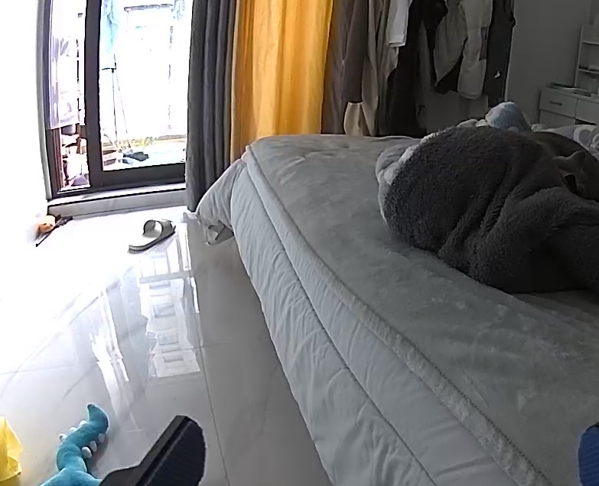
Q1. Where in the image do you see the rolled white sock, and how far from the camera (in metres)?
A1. This image doesn't seem to have a rolled white sock in it.

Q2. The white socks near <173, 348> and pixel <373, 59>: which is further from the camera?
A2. This photo doesn't show any white socks.

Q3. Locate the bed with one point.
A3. <545, 364>

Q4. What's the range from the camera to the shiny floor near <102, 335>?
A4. 1.20m

